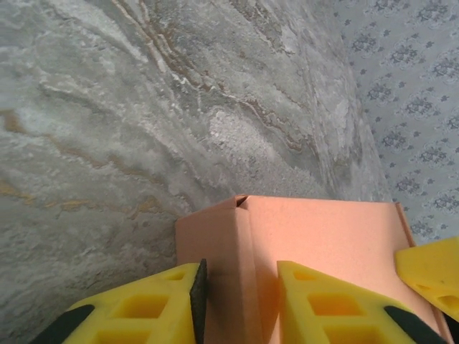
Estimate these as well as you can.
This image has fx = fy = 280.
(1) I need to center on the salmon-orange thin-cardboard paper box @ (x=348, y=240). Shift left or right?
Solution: right
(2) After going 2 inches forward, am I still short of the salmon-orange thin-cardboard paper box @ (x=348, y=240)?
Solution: No
